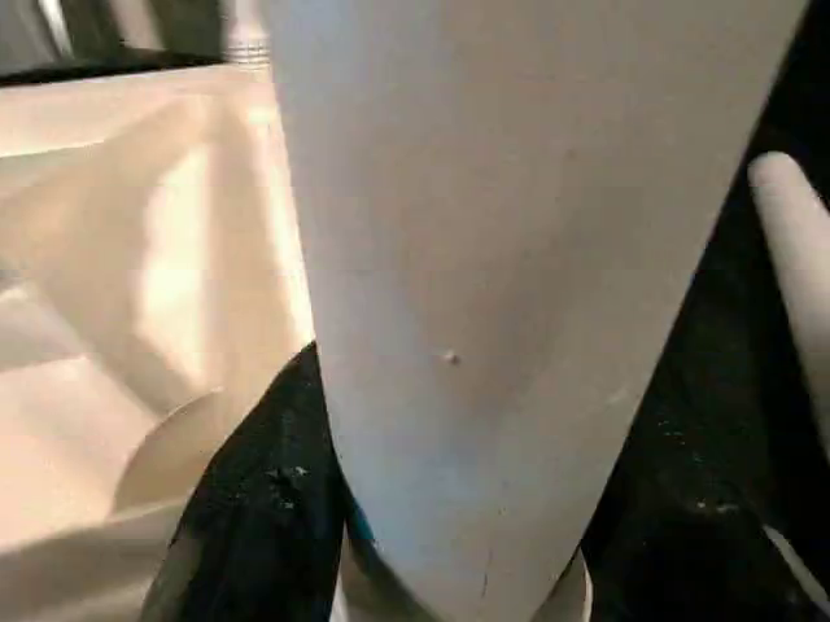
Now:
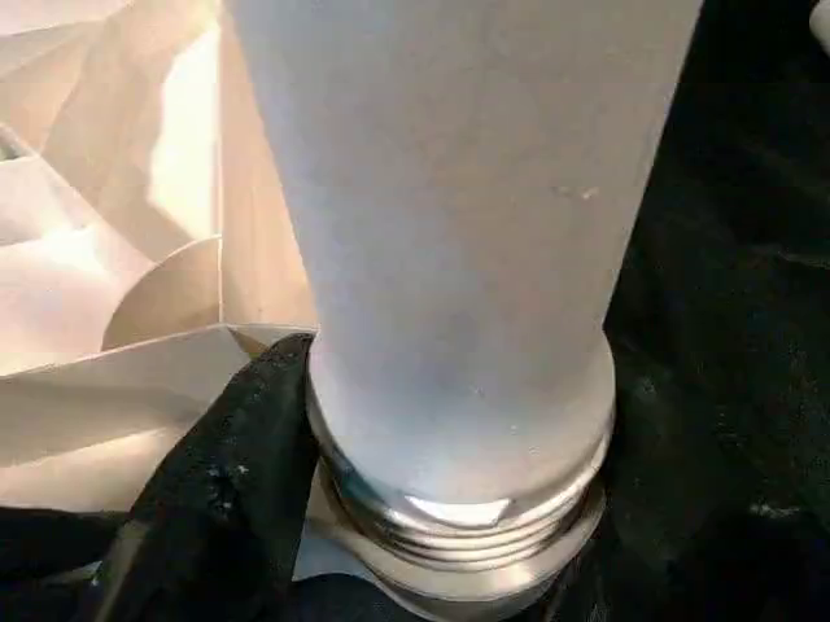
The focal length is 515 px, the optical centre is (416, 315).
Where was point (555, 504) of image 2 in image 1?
out of view
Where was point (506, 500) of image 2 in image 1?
out of view
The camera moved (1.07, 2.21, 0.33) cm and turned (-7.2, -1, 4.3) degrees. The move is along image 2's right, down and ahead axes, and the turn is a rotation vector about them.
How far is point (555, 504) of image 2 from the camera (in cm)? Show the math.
In image 1: out of view, so can't triangulate
Estimated depth ~ 7.7 cm
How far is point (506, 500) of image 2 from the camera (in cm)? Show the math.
In image 1: out of view, so can't triangulate
Estimated depth ~ 7.6 cm
